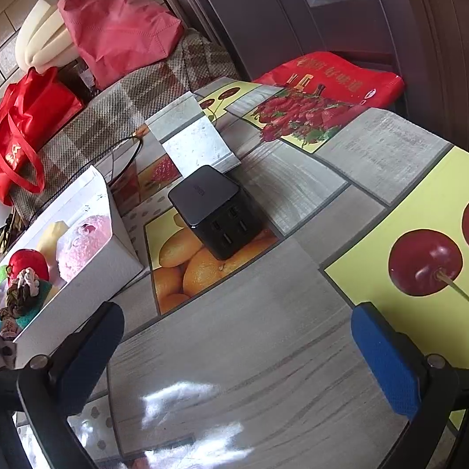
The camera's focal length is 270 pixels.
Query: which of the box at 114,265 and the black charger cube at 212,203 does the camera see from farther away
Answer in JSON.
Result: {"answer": "box"}
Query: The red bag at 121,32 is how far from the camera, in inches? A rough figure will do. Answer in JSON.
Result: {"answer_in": 19}
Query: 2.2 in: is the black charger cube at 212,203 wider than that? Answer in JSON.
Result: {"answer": false}
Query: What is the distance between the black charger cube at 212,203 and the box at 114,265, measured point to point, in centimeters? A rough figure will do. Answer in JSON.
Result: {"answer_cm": 10}
